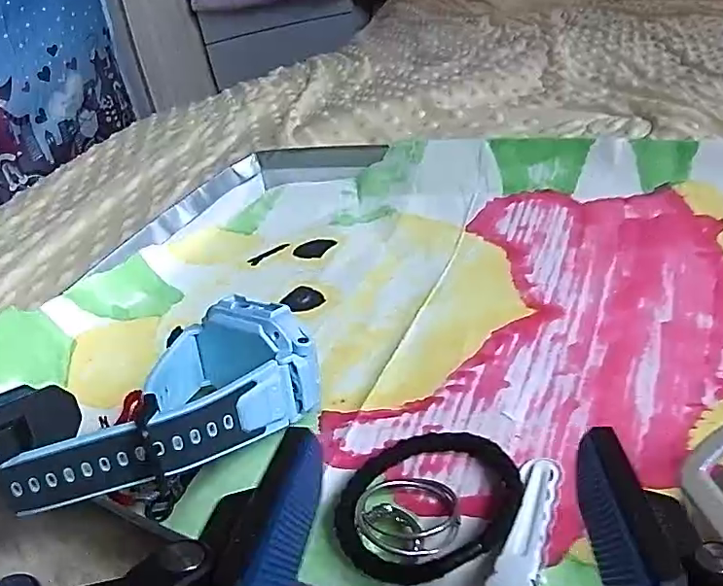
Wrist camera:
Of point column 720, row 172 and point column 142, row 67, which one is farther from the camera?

Point column 142, row 67.

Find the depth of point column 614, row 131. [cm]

38.1 cm.

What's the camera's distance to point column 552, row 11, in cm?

77.4 cm.

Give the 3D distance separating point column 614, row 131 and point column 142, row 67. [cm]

117.2 cm.

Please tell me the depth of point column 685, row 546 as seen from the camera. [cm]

7.3 cm.

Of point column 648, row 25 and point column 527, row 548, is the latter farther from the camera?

No.

